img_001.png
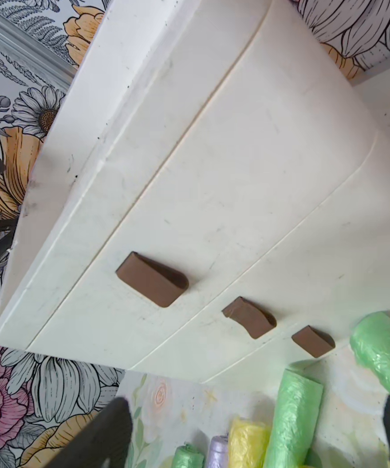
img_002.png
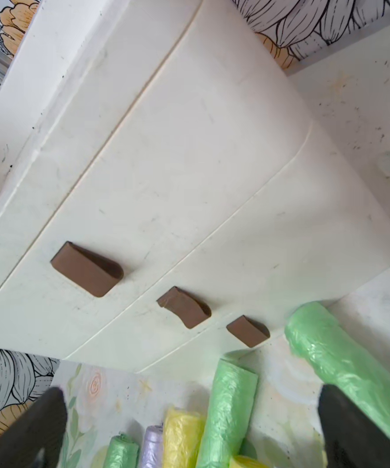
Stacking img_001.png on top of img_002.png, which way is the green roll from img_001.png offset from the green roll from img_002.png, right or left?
right
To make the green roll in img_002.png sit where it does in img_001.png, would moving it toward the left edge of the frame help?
no
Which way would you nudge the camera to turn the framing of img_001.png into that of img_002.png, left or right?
right
